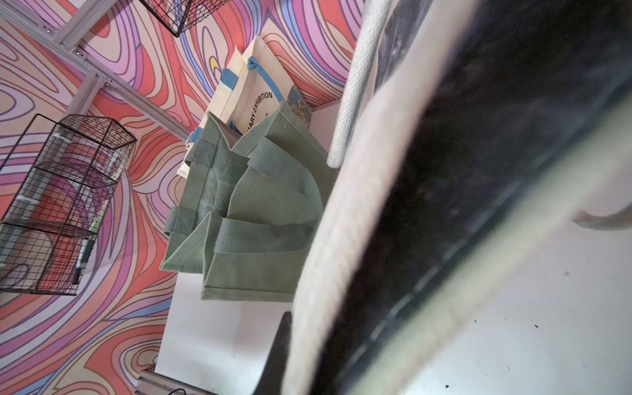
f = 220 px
- Distance from the end of the fingers to the green bag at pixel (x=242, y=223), please.
Options: 12.5 cm | 7.7 cm | 20.2 cm
- 20.2 cm
